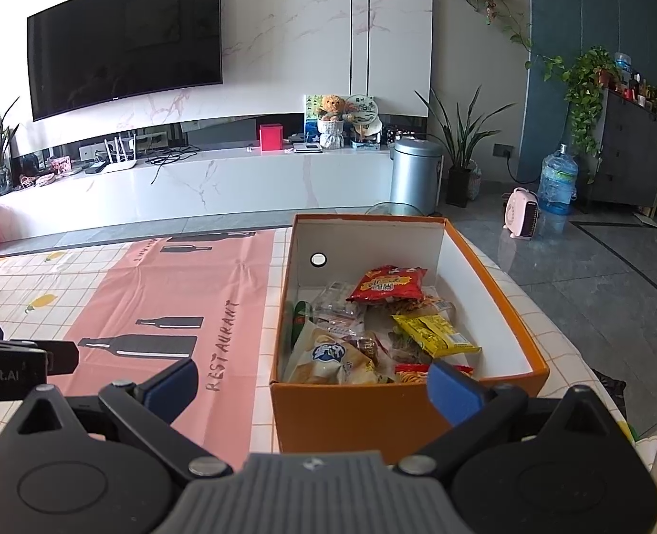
Input: How long would a straight line from the point at <376, 7> to the orange box at <367, 410> be? Reply in plain English.
Output: Around 2.060 metres, point to point.
Input: Measure the point at <241, 280> to the point at <87, 297>, straight line. Reply in plain English.
Output: Estimated: 0.263 metres.
Input: As seen in the photo, which lies farther from the camera: the point at <241, 280> or the orange box at <367, 410>? Reply in plain English.
Output: Farther: the point at <241, 280>
